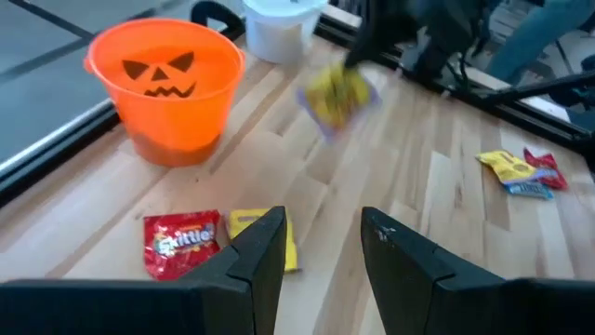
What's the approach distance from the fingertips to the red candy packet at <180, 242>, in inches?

The red candy packet at <180, 242> lies ahead of the gripper tips, along the gripper axis, by 6.2 inches.

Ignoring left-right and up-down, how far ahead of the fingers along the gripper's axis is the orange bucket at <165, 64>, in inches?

The orange bucket lies ahead of the gripper tips, along the gripper axis, by 12.0 inches.

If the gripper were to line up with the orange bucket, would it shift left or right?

To grasp the orange bucket, the jaws have to slide left.

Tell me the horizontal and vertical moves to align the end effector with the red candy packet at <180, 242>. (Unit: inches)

In the plane perpendicular to the gripper's axis, the tool must move to align with the red candy packet at <180, 242> by 5.0 inches to the left and 4.5 inches down.

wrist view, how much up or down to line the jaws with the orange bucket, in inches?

From the hand camera's perspective, the orange bucket is offset from the gripper centerline by 2.0 inches up.

